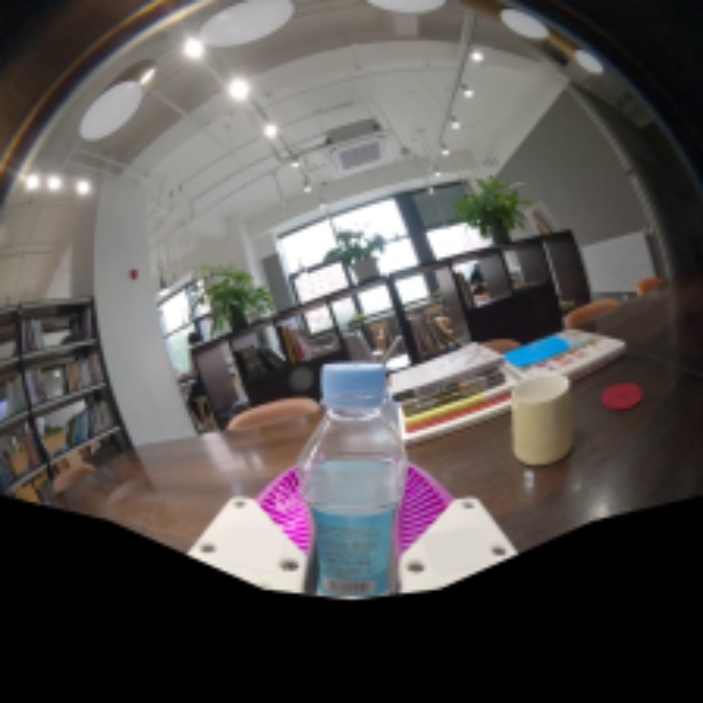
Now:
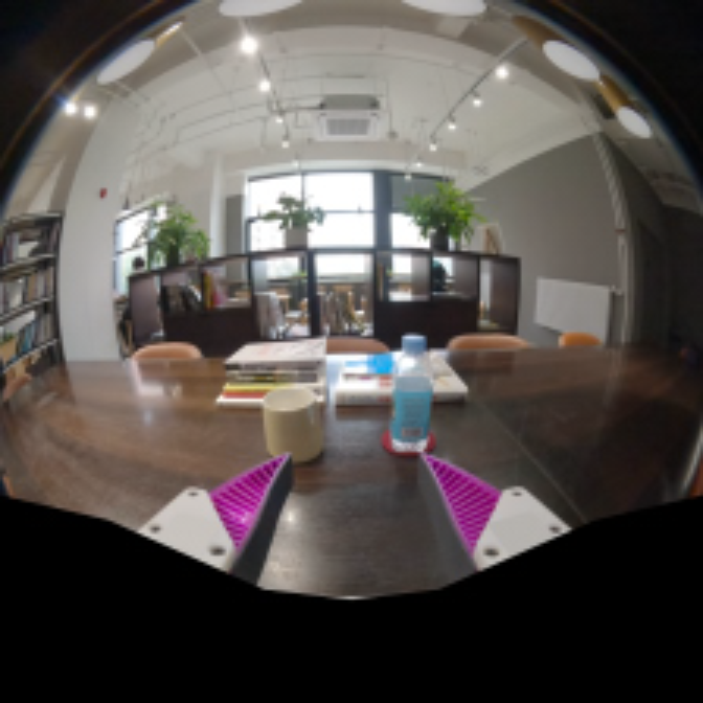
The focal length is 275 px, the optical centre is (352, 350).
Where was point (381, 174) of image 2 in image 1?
[403, 196]
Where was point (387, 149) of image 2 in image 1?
[402, 168]
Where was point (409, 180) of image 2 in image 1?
[432, 193]
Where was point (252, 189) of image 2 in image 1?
[284, 246]
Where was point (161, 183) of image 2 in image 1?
[190, 260]
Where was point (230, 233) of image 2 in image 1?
[277, 294]
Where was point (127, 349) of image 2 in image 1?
[202, 426]
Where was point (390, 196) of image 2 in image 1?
[419, 215]
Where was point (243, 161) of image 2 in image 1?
[267, 220]
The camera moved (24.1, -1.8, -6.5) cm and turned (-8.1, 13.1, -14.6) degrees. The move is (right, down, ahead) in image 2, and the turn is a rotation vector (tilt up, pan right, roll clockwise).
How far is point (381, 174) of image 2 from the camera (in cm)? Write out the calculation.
Same point in image 1: (403, 196)
Lens distortion: too large to triangulate
Estimated depth ≈ 529.9 cm
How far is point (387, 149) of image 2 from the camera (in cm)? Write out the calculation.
Same point in image 1: (402, 168)
Lens distortion: too large to triangulate
Estimated depth ≈ 461.5 cm
